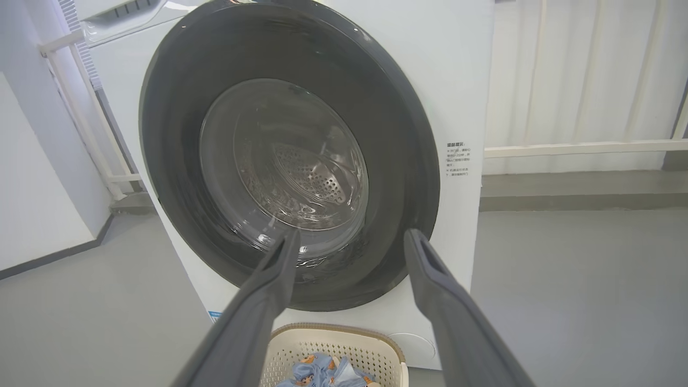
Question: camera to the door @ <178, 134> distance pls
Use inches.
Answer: Its depth is about 16.1 inches.

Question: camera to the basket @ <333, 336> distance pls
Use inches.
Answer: Its depth is about 20.9 inches.

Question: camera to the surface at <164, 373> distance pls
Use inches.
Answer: Its depth is about 24.4 inches.

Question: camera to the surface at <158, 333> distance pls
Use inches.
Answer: Its depth is about 29.1 inches.

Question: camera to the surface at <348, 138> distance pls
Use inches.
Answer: Its depth is about 14.6 inches.

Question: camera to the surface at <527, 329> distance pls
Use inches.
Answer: Its depth is about 24.0 inches.

